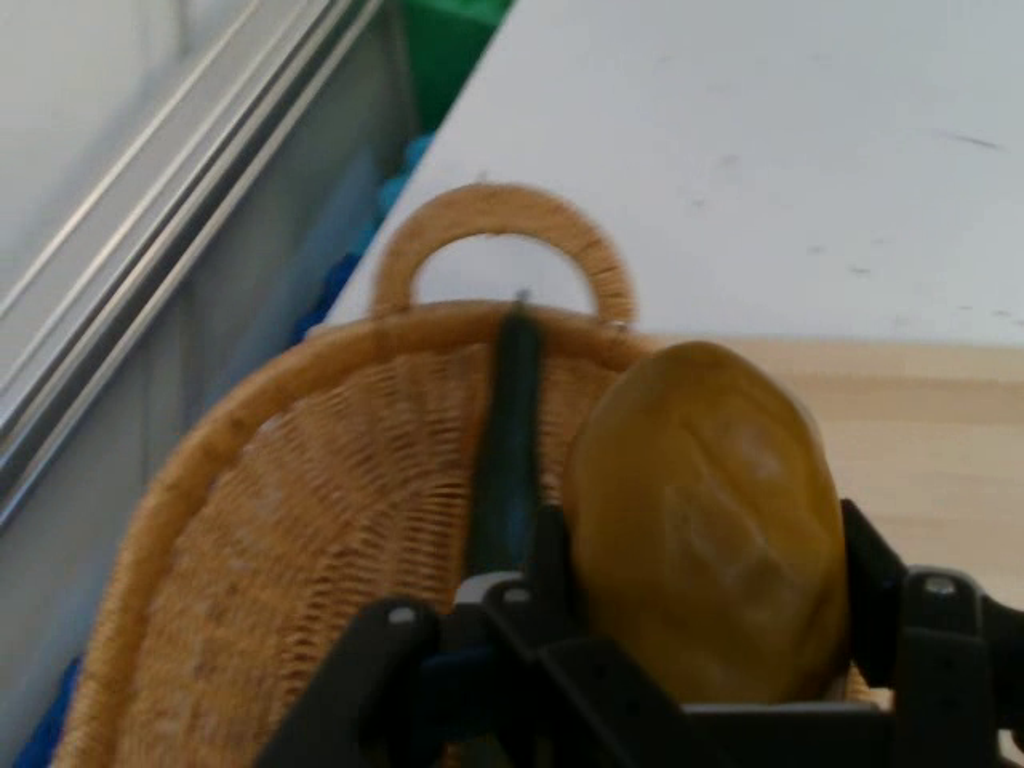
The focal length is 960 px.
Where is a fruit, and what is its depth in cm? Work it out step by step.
Pixel: (712, 522)
Edge pixels: (571, 532), (841, 515)
Span in the image = sqrt((841 - 571)^2 + (532 - 515)^2) = 271 px
True span: about 4.3 cm
Distance from the camera = focal length * true span / span in the image = 960 * 4.3 / 271 = 15.2 cm
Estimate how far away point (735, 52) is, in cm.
61.9
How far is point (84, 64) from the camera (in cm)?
59.8
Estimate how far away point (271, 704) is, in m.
0.39
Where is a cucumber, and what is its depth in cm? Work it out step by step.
Pixel: (509, 448)
Edge pixels: (483, 434), (539, 439)
Span in the image = sqrt((539 - 483)^2 + (439 - 434)^2) = 56 px
True span: about 2.2 cm
Distance from the camera = focal length * true span / span in the image = 960 * 2.2 / 56 = 37.7 cm
